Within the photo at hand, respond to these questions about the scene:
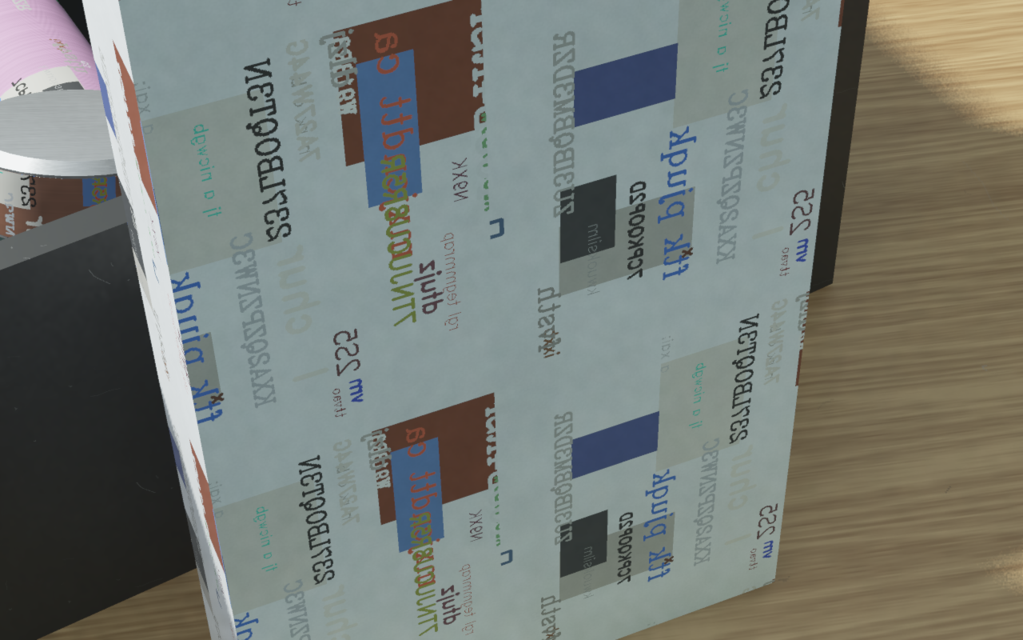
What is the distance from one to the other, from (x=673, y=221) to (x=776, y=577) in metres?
0.200

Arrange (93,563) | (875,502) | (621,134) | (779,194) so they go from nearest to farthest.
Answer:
(621,134) → (779,194) → (93,563) → (875,502)

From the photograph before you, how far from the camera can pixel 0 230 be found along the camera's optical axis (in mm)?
721

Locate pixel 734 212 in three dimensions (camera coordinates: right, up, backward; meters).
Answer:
(0.065, 0.031, -0.591)

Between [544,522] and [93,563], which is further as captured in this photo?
[93,563]

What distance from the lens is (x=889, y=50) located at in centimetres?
95.5

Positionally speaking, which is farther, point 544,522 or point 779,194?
point 544,522

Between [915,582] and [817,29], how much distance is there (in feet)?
0.839

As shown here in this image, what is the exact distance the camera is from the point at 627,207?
22.52 inches

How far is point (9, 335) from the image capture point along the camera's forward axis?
2.054ft

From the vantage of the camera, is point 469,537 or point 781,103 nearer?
point 781,103

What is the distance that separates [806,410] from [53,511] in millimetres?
292

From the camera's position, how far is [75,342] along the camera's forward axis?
642 mm

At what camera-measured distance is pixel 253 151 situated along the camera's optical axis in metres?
0.504

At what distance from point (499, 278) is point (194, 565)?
0.228m

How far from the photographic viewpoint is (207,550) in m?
0.637

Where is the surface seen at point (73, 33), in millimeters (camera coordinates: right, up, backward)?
(-189, 124, -874)

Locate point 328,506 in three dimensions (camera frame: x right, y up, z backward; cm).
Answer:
(-5.5, -5.6, -60.5)

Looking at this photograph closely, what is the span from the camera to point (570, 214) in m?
0.565

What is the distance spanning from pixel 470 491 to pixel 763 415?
104 mm

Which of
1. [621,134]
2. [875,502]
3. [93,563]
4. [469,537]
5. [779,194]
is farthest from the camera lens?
[875,502]

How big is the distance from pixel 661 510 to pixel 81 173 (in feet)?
0.762

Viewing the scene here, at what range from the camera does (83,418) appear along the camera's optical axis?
66.5 centimetres
